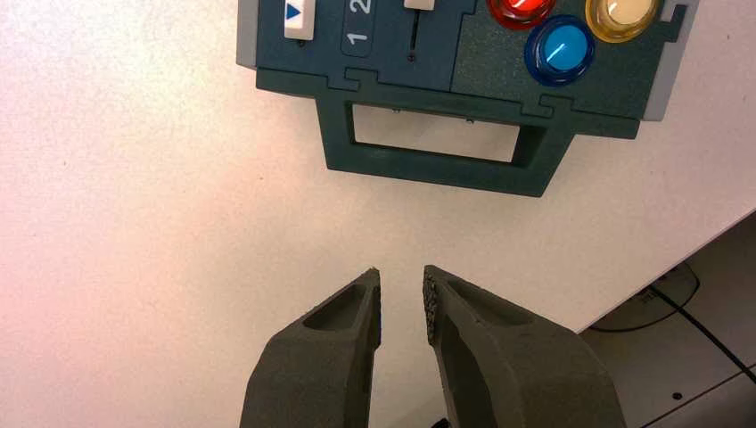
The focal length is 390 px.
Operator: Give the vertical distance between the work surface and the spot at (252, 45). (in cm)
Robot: 8.5
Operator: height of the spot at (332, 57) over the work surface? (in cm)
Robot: 8.6
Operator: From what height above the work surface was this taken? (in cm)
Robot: 28.9
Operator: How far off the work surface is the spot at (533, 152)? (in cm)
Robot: 8.2
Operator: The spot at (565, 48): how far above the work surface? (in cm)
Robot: 9.4
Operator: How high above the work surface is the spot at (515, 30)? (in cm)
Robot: 8.5
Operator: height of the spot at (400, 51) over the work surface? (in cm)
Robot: 8.5
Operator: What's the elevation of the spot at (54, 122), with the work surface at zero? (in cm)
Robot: 0.0
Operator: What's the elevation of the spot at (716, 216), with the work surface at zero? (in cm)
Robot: 0.0
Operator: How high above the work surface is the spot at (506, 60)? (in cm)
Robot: 8.6
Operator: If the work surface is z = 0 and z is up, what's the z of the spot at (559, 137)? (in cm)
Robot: 8.6
